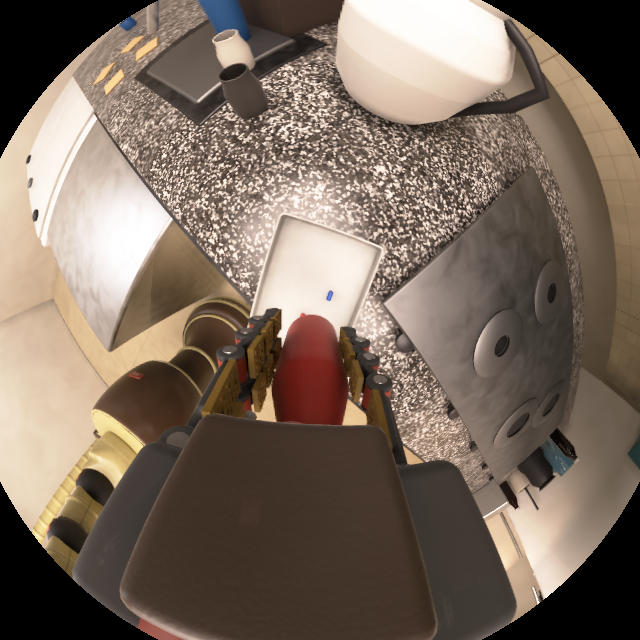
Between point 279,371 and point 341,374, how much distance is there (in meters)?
0.04

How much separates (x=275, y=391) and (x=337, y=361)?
0.05 metres

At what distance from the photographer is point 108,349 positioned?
0.44m

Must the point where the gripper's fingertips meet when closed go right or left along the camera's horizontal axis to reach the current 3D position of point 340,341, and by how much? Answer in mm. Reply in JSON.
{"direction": "right", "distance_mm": 25}

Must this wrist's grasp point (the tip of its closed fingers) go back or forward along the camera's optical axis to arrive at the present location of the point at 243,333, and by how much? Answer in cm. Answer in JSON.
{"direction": "back", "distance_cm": 4.6}

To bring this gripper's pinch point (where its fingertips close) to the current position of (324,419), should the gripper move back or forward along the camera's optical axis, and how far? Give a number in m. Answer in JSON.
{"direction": "back", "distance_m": 0.069}

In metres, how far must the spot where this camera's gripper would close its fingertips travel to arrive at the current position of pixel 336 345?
0.02

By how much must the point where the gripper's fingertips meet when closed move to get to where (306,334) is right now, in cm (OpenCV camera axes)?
(-0.3, -0.8, 0.4)

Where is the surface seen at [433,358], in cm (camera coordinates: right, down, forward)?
(20.7, 7.0, 35.2)

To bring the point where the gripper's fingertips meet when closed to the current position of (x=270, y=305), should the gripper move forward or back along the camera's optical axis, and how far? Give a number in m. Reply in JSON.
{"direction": "forward", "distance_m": 0.182}

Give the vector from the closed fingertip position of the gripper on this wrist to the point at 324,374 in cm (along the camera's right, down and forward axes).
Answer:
(1.1, 1.3, -4.3)

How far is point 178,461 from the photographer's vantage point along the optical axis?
0.067ft

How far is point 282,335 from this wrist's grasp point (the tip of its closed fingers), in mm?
208

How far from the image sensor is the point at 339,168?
0.28 metres

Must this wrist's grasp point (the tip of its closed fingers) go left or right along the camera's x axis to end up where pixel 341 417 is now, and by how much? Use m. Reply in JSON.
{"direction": "right", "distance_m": 0.020}

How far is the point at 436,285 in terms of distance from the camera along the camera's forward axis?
30.9 cm

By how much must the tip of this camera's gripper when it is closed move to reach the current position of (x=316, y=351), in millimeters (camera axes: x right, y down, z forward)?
(6, 2, -25)

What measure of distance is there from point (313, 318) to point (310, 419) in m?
0.12

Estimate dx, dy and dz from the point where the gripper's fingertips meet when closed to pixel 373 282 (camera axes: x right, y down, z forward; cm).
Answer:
(9.5, -8.0, 17.3)

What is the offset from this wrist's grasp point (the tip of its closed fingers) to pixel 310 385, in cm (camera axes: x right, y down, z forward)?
(0.3, 1.7, -5.3)
